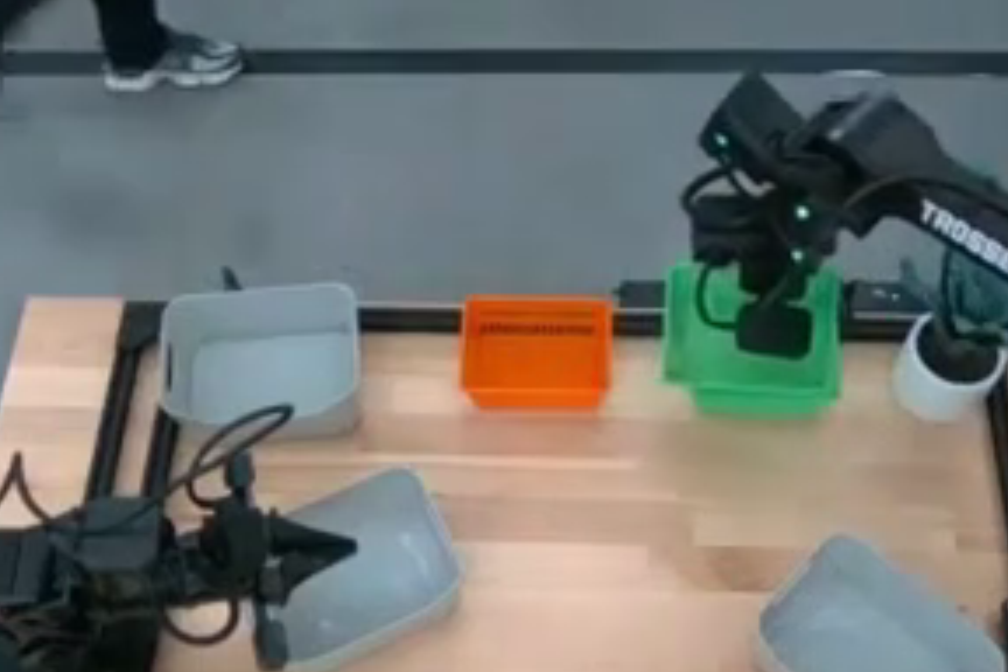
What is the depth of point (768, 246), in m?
0.90
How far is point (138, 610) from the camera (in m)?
0.88
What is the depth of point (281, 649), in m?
0.88
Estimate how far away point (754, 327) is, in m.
0.92
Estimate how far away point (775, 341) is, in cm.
91.9
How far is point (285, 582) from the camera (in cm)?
91.0
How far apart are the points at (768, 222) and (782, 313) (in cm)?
7.6
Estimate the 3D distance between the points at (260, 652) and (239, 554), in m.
0.09
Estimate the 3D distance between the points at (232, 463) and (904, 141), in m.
0.57
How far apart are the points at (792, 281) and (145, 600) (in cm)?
59.0
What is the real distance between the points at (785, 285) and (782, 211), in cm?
8.6
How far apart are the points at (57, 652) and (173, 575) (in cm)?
13.4
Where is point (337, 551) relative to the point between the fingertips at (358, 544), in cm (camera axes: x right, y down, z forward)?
-1.5, 0.5, -1.6
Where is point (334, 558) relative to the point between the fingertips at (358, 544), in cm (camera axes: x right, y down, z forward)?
-1.7, 1.1, -2.0
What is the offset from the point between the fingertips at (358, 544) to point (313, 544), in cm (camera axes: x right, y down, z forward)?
-3.6, -0.1, -1.6
